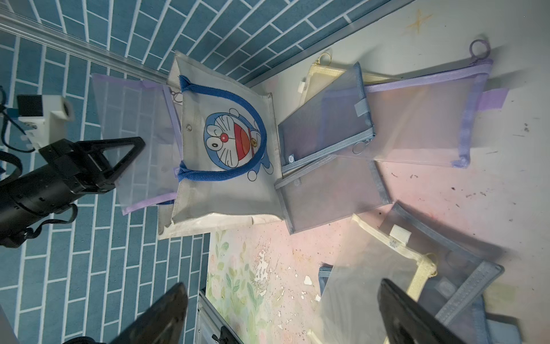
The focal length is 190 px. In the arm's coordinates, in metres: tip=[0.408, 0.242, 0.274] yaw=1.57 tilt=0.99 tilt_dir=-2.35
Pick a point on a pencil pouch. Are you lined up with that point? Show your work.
Pencil pouch: at (139, 119)
Going straight down, the gripper lands at: (415, 239)
Error right in the picture ~ -0.289 m
Error up in the picture ~ 0.167 m
Picture right, in the arm's axes = (cos(yaw), sin(yaw)) = (cos(1.57), sin(1.57)) = (0.001, 1.000)
Picture up, in the arm's axes = (-sin(yaw), cos(yaw)) = (-1.000, 0.001)
Move = error right * picture right + error up * picture up = -0.289 * (0.001, 1.000) + 0.167 * (-1.000, 0.001) = (-0.167, -0.289) m
New position = tip + move = (0.408, 0.242) + (-0.167, -0.289) = (0.241, -0.047) m
Distance to move = sqrt((-0.167)**2 + (-0.289)**2) = 0.334 m
Lined up (within 0.02 m)? 0.334 >= 0.02, so no
